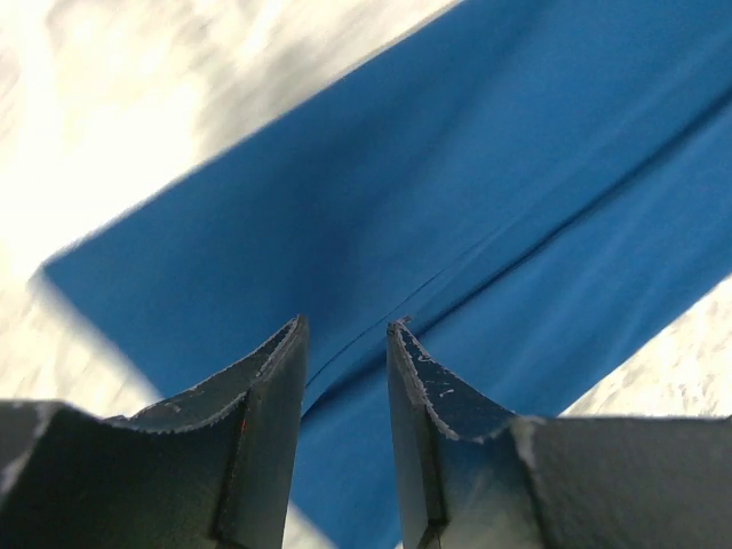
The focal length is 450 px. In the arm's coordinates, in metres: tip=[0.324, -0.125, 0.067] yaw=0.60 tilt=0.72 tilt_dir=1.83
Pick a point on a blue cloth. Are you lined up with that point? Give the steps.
Blue cloth: pixel (511, 182)
Where the gripper would land if lowered straight down: (318, 292)
Gap right in the picture ≈ 0.092 m
Gap up in the picture ≈ 0.049 m
Picture right, in the arm's axes = (cos(yaw), sin(yaw)) = (cos(0.60), sin(0.60)) = (0.825, 0.565)
Picture up, in the arm's axes = (-sin(yaw), cos(yaw)) = (-0.565, 0.825)
Move = gap right · picture right + gap up · picture up = 0.092 · (0.825, 0.565) + 0.049 · (-0.565, 0.825) = (0.048, 0.092) m
Goal = tip + move = (0.324, -0.125) + (0.048, 0.092) = (0.372, -0.033) m
Distance to move = √(0.048² + 0.092²) = 0.104 m
Lined up (within 0.02 m)? 0.104 ≥ 0.02, so no
